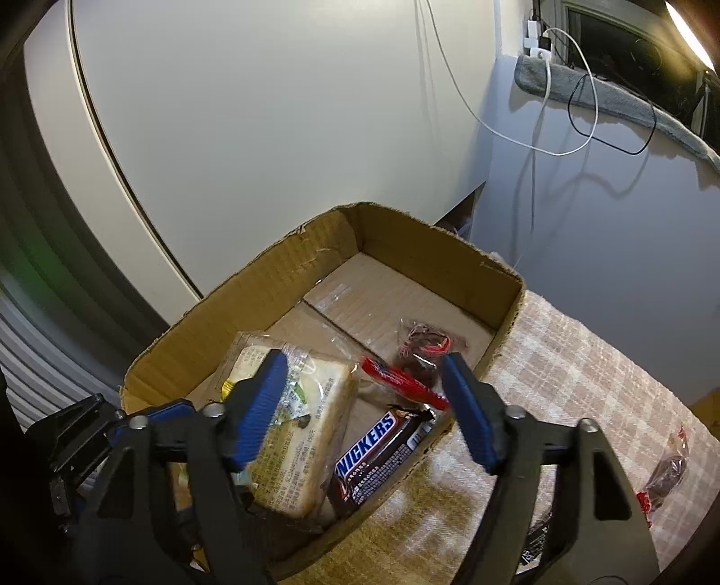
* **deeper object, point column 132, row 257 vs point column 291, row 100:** point column 291, row 100
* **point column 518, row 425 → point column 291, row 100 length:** 0.265m
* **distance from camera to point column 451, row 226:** 0.660m
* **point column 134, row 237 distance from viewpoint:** 0.153m
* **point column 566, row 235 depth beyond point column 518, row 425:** 0.443m
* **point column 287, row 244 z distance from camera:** 0.219m
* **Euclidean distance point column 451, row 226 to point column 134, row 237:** 0.651m
